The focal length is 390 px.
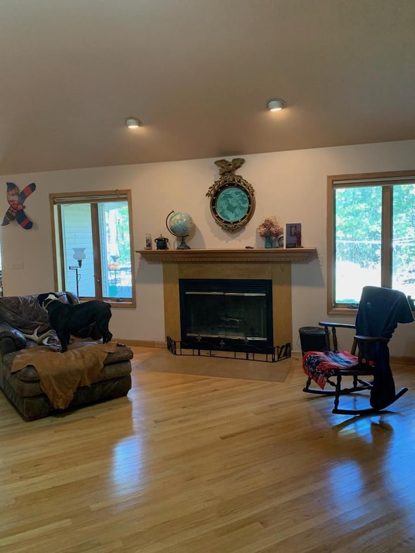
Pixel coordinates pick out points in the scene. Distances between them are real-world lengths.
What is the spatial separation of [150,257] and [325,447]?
3.19m

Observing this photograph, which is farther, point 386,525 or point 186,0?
point 186,0

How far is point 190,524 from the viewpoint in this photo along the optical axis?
1.97 metres

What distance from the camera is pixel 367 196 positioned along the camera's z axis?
4484 mm

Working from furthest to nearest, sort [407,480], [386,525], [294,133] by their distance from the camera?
[294,133] > [407,480] > [386,525]

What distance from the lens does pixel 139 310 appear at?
17.6ft

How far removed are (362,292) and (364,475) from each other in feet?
5.42

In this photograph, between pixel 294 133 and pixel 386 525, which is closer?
pixel 386 525

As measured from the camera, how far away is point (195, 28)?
3.01 metres

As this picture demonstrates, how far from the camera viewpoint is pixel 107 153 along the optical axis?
494cm

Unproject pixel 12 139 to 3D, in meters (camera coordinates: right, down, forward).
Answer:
(-2.36, -1.65, 4.71)

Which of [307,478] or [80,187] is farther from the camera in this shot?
[80,187]

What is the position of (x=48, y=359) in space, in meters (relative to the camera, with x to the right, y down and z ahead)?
(-1.33, 0.70, 3.27)

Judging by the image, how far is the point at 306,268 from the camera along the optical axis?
466 centimetres

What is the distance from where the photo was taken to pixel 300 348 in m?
4.73

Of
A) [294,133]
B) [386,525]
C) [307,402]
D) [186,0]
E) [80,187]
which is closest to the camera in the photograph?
[386,525]

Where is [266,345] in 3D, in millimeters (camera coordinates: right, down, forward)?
(741, 858, 4859)

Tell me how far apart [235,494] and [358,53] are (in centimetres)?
335

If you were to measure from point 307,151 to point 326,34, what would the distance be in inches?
64.6

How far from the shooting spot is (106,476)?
241 centimetres

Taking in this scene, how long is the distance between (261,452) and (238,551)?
868mm

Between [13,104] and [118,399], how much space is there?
3.17 meters

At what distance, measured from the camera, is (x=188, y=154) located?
4.86 m
